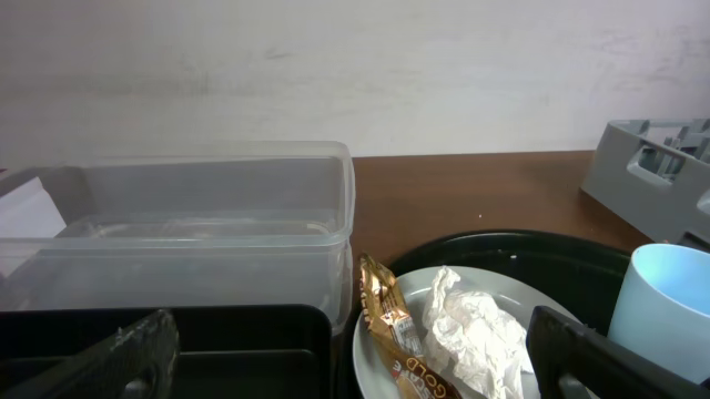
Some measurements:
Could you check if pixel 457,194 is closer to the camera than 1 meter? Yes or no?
Yes.
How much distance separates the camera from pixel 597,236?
0.441 meters.
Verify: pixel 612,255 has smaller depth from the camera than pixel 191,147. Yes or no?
Yes.
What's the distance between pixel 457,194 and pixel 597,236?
0.181 meters.
